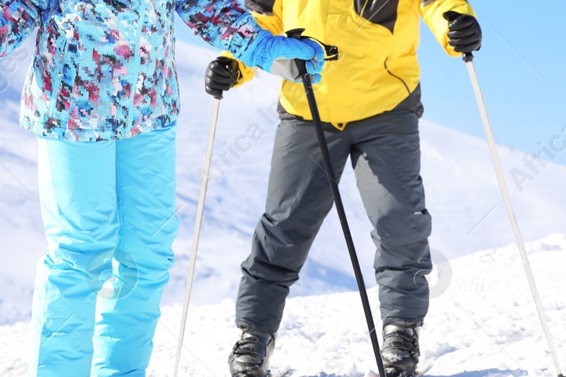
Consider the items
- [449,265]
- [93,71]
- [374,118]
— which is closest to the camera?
[93,71]

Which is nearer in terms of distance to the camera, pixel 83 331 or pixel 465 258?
pixel 83 331

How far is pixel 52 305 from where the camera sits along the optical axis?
3059mm

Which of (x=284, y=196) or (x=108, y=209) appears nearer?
(x=108, y=209)

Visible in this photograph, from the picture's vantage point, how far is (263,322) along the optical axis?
4281mm

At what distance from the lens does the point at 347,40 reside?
4072 mm

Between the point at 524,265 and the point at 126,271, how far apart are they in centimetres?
203

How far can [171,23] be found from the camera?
3.19 m

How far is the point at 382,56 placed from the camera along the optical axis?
4101 mm

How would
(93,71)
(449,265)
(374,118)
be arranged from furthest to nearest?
1. (449,265)
2. (374,118)
3. (93,71)

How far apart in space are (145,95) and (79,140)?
0.29 m

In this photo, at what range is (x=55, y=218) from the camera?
10.0 feet

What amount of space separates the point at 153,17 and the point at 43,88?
1.53ft

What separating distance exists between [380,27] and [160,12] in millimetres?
1385

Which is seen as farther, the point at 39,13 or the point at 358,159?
the point at 358,159

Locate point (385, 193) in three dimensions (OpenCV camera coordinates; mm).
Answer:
(494, 20, 4119)

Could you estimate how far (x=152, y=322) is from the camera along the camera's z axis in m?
3.31

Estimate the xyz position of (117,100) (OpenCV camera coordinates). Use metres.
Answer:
(-0.59, -0.31, 2.98)

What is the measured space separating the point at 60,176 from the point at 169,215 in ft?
1.51

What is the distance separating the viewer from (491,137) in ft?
13.9

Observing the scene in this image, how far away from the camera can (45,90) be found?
9.71 ft

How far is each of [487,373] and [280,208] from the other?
1.28m

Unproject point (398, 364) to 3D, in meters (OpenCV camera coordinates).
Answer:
(0.54, 0.81, 4.04)
